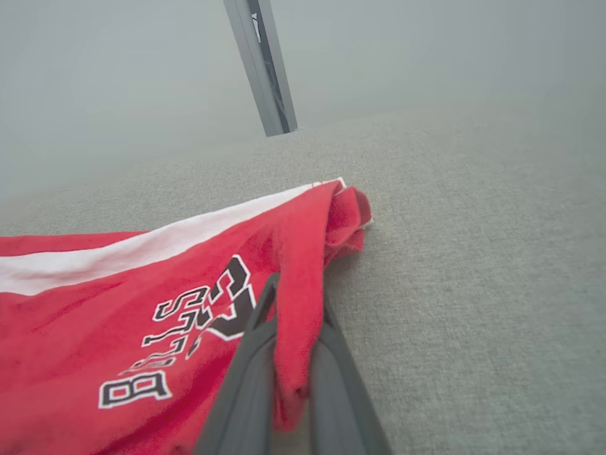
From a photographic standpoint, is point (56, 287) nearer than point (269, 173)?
Yes

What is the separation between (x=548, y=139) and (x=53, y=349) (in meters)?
0.32

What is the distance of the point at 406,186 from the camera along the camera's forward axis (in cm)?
20.8

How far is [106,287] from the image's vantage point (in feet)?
0.52

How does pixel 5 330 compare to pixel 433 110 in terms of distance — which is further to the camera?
pixel 433 110

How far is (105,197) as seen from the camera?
298mm

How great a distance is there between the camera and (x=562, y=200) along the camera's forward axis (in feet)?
0.57

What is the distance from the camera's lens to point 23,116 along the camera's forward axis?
2.014 feet

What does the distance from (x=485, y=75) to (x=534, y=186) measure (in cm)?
48.4

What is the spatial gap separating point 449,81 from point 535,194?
1.568 feet

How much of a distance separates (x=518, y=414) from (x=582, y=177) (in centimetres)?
15.2

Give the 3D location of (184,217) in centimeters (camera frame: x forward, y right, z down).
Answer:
(23.0, -8.9, -0.8)

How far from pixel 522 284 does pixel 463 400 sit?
6.2cm

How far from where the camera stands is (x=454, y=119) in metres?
0.27

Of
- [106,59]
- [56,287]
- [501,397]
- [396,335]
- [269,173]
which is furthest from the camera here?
[106,59]

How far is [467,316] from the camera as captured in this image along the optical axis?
13.1 centimetres

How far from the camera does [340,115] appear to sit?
0.62 meters

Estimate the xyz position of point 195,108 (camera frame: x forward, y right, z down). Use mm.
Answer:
(609, -209, -230)

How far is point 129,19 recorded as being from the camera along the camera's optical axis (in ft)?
1.70

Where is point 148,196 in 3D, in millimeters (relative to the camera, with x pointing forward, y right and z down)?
(277, -140, -29)

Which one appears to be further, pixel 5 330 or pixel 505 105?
pixel 505 105

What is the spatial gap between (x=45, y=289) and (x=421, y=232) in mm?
213

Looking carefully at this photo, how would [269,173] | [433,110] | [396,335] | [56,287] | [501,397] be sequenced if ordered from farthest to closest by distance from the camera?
[433,110] → [269,173] → [56,287] → [396,335] → [501,397]
